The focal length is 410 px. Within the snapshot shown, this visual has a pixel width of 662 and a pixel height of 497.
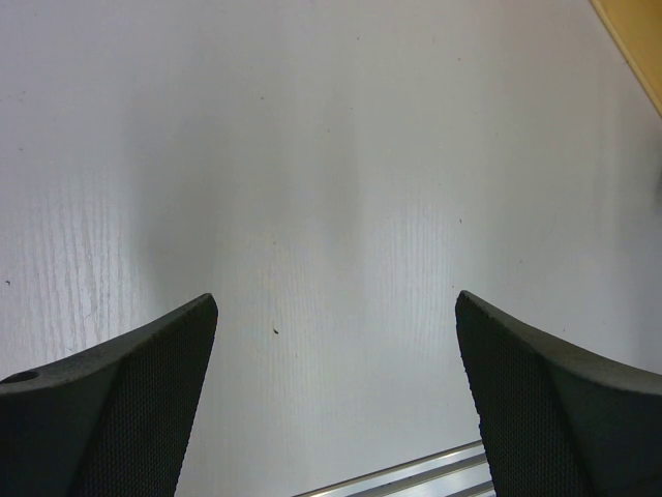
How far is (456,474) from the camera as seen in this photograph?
1.216 ft

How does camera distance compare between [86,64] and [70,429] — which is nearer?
[70,429]

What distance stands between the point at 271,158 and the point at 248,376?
0.502ft

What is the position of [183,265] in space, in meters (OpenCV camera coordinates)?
(-0.099, 0.010, 0.263)

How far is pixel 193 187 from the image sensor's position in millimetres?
262

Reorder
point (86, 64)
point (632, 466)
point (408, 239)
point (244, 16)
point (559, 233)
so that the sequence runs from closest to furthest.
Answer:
point (632, 466) → point (86, 64) → point (244, 16) → point (408, 239) → point (559, 233)

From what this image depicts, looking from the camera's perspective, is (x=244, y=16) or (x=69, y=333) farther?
(x=244, y=16)

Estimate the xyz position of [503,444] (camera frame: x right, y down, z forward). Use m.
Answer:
(0.044, 0.051, 0.106)

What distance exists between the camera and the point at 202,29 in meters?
0.26

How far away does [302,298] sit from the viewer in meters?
0.30

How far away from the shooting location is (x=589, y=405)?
69mm

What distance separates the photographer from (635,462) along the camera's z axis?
6.1 cm

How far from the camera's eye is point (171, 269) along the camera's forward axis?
0.26 m

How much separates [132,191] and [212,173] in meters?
0.05

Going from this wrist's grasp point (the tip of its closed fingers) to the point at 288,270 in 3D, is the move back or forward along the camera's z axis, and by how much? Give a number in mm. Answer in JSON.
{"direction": "forward", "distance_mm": 143}

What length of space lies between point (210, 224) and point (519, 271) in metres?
0.29

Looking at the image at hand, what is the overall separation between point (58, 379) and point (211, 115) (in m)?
0.22

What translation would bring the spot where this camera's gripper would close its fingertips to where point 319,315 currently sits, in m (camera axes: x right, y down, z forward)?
(-0.012, 0.030, 0.155)

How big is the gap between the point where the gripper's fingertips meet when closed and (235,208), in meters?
0.15

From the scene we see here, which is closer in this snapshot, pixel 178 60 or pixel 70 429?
pixel 70 429

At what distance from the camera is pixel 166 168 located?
0.26 metres

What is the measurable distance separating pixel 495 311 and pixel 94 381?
10.5 cm

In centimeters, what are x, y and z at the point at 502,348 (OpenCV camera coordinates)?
(4.3, 2.6, 10.6)

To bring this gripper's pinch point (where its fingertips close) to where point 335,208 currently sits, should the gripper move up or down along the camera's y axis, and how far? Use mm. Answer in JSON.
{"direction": "up", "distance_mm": 50}

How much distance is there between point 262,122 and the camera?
10.94 inches

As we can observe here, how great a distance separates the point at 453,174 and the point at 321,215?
0.419 feet

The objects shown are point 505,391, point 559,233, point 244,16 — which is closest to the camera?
point 505,391
